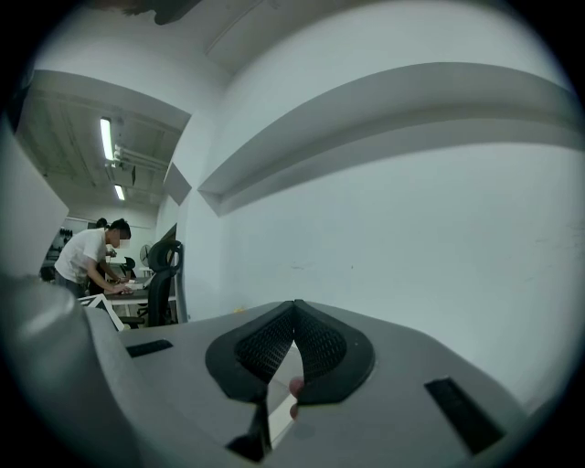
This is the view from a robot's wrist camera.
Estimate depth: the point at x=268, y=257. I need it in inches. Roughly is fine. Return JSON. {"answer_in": 21}
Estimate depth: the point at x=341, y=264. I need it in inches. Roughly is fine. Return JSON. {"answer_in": 14}
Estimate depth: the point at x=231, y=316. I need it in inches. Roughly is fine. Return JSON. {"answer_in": 3}
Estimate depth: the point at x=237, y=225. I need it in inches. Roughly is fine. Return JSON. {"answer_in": 26}
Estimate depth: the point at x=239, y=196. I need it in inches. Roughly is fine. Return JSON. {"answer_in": 27}
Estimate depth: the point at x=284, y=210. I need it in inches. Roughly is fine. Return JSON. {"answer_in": 20}
